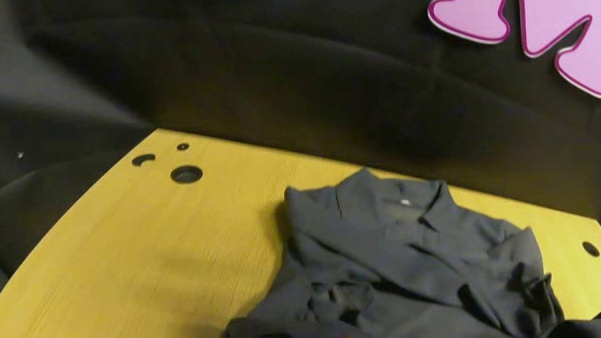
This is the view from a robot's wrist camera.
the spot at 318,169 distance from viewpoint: 0.563 m
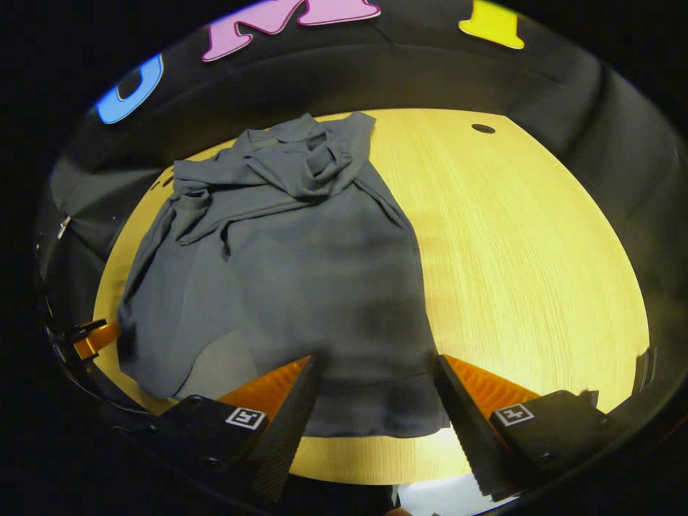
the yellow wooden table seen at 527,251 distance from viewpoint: 0.213 m
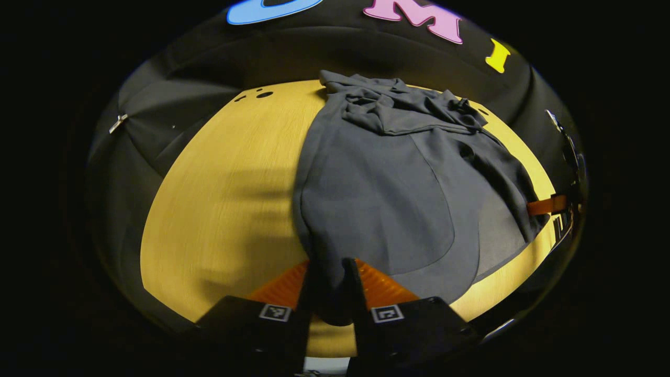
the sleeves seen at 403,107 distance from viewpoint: 0.288 m
